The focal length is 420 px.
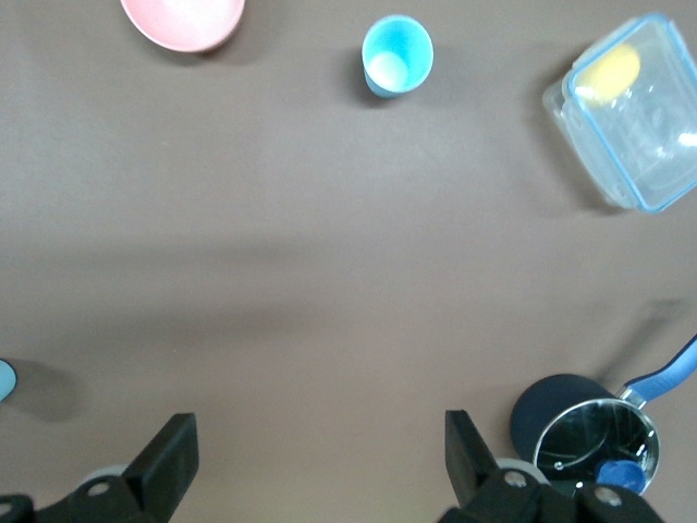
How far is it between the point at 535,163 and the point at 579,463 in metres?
0.404

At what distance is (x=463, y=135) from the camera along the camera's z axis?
0.549 m

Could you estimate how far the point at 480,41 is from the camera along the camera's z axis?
0.528 metres

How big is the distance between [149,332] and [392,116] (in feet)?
1.432

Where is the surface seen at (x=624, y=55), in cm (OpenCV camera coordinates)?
(30.9, -23.6, 47.2)

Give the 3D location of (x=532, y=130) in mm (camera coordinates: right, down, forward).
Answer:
(238, -175, 552)

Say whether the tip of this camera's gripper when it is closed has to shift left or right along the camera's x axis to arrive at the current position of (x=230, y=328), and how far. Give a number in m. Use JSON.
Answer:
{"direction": "left", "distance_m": 0.156}

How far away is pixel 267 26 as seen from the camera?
514mm

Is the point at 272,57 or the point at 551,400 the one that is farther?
the point at 551,400

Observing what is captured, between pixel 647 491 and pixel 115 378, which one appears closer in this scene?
pixel 115 378

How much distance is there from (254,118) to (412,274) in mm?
290

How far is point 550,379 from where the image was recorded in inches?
23.89

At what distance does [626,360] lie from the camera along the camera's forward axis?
0.616 meters

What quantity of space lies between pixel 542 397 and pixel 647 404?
19.1 centimetres

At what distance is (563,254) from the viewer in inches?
22.98

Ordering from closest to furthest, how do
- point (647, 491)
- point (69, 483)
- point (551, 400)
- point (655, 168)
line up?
point (655, 168)
point (551, 400)
point (69, 483)
point (647, 491)

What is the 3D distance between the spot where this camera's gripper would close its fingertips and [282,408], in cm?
47.2

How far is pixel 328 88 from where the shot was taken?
1.740 feet

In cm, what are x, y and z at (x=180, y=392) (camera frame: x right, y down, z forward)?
(-24.1, 18.3, 59.1)

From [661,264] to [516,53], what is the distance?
14.10 inches

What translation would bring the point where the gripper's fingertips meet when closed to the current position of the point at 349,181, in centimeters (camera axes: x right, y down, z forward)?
(0.8, -16.7, 38.9)

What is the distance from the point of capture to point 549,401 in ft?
1.848

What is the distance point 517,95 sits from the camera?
54.3 centimetres

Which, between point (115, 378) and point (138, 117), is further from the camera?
point (115, 378)

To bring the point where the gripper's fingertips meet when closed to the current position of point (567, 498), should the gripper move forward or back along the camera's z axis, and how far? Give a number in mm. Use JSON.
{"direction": "back", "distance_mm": 60}

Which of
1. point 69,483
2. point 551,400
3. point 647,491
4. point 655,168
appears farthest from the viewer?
point 647,491

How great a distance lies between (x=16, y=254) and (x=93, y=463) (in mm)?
313
